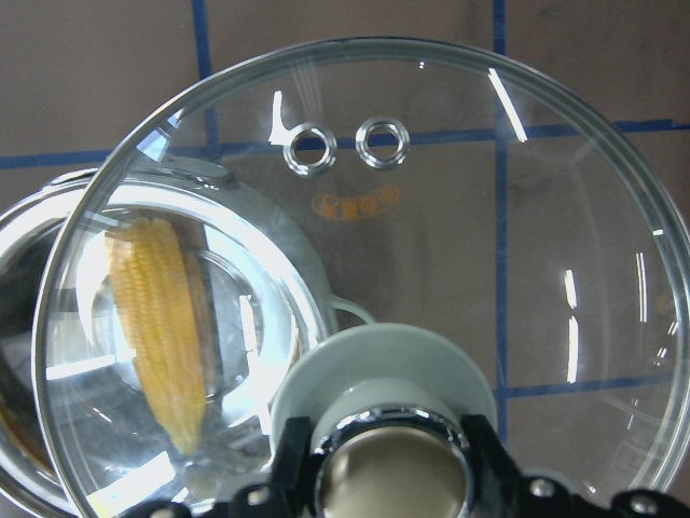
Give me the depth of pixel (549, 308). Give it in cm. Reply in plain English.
Maybe 43.9 cm.
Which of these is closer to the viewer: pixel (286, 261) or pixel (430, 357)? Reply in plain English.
The nearer one is pixel (430, 357).
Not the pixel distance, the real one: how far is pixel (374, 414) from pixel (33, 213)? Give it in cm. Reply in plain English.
I get 25.6 cm.
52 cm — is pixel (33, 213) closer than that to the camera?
Yes.
